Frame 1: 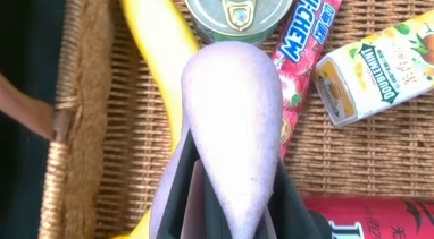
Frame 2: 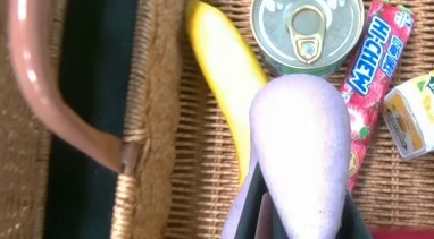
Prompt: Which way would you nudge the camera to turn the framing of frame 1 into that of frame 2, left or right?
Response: left

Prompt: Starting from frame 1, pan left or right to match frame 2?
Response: left

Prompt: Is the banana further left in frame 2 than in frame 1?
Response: no

